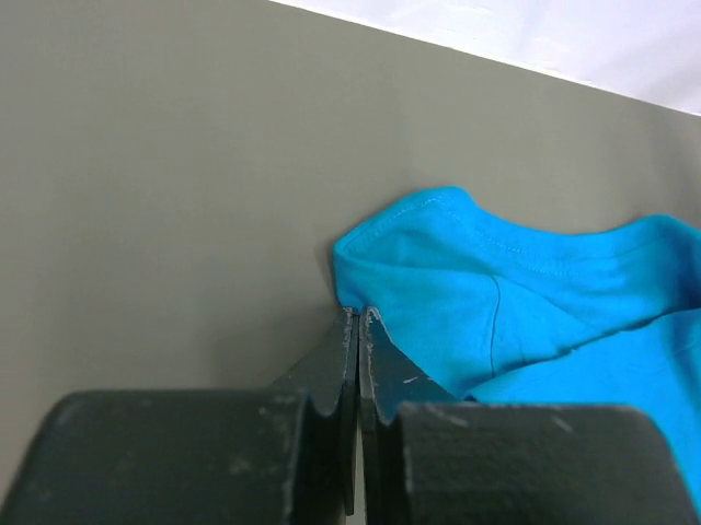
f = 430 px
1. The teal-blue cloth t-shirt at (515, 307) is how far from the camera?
As far as I can tell, the teal-blue cloth t-shirt at (515, 307) is 18.4 cm from the camera.
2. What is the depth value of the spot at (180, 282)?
In this image, the depth of the spot at (180, 282) is roughly 13.2 cm.
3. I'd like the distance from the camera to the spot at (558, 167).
The distance between the lens and the spot at (558, 167) is 23.6 cm.
